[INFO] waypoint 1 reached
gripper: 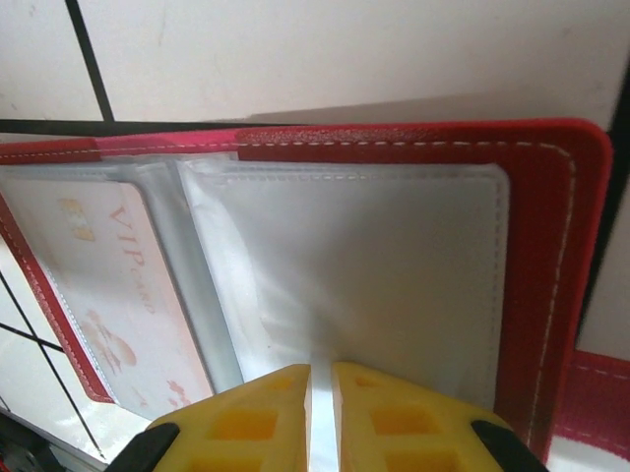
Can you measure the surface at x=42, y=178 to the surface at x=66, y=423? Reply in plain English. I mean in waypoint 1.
It comes to 192 mm.

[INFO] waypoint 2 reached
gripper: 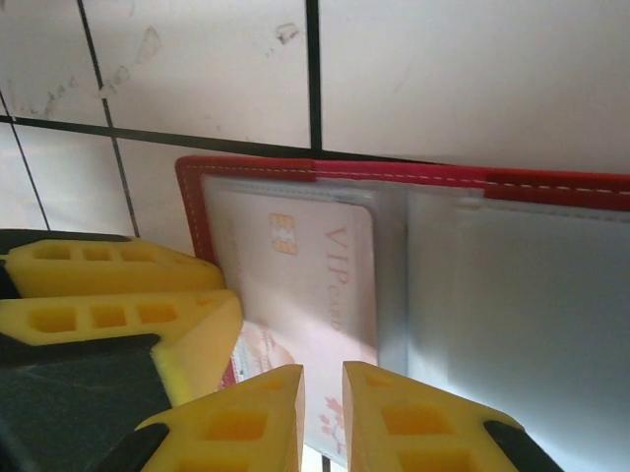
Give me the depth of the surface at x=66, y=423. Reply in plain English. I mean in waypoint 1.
Estimated at 226 mm.

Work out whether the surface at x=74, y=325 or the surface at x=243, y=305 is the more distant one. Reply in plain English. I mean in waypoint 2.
That's the surface at x=243, y=305.

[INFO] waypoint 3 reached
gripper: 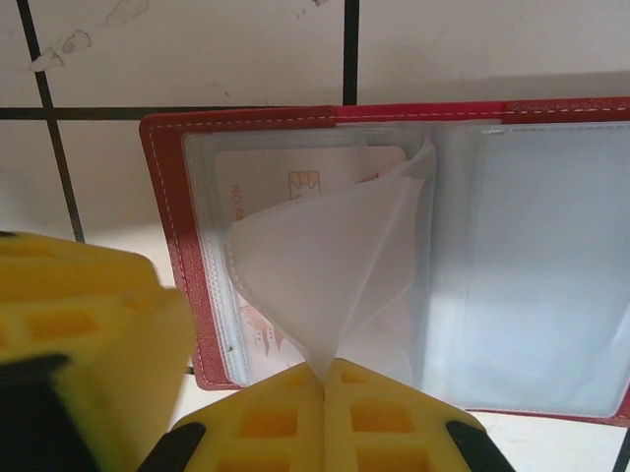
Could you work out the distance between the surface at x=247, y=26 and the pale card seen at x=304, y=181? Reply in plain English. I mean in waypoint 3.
About 46 mm.

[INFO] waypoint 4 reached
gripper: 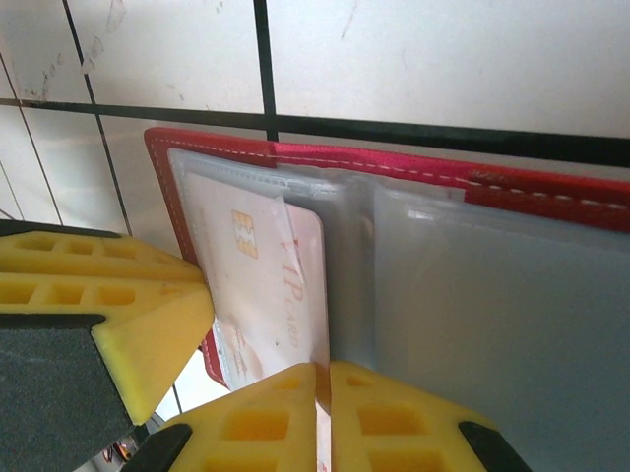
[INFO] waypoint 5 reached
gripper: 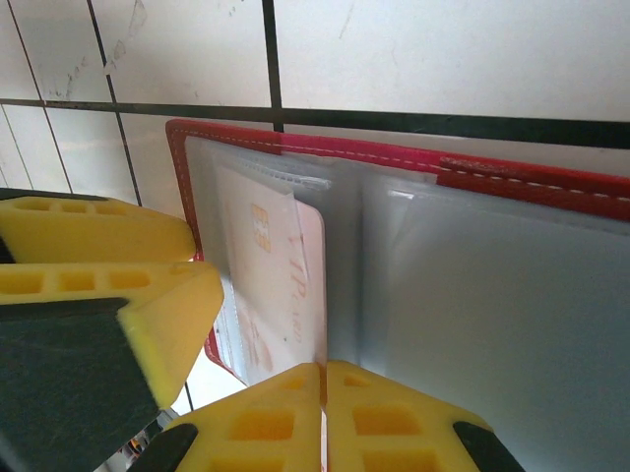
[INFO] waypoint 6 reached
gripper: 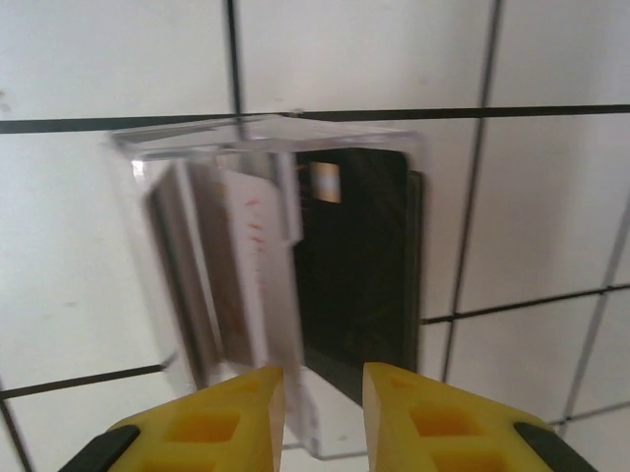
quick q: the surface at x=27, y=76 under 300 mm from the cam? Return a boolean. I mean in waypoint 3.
True

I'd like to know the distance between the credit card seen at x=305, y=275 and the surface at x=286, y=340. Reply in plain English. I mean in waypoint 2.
Looks like 28 mm.

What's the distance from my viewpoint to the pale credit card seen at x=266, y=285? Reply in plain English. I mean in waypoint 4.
104 mm or so.

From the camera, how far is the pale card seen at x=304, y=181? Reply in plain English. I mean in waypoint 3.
Looks like 113 mm.

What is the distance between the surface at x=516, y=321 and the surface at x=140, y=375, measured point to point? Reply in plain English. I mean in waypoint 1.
They're about 112 mm apart.

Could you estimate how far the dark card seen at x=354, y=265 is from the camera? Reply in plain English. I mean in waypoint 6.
111 mm or so.

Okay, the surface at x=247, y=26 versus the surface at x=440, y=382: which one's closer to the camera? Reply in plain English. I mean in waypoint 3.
The surface at x=247, y=26 is in front.

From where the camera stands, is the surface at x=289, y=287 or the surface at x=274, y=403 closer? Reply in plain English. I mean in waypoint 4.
The surface at x=274, y=403 is nearer the lens.

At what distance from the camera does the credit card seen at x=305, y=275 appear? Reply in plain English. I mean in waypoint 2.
Roughly 111 mm from the viewpoint.

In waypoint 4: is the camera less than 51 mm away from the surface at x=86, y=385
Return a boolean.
False

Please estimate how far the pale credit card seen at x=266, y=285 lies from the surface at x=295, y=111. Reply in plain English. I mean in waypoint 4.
Looks like 45 mm.

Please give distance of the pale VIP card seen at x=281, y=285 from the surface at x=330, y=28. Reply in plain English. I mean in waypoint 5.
It comes to 61 mm.

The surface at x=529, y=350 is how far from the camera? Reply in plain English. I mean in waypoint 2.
Its depth is about 83 mm.

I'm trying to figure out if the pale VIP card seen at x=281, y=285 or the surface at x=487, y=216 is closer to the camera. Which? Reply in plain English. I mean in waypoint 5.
I'd say the surface at x=487, y=216.

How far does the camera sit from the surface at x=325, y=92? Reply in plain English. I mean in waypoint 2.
95 mm, roughly.

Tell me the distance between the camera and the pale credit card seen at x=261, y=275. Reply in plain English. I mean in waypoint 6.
The camera is 109 mm from the pale credit card seen at x=261, y=275.

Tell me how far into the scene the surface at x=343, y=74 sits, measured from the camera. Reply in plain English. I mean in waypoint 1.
About 63 mm from the camera.

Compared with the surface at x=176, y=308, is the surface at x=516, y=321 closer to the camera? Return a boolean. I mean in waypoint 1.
True

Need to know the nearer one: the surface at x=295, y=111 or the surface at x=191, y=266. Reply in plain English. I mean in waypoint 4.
Should be the surface at x=295, y=111.

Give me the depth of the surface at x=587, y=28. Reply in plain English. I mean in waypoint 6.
The depth is 159 mm.

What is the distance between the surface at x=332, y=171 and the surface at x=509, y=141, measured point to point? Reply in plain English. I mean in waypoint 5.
roughly 35 mm

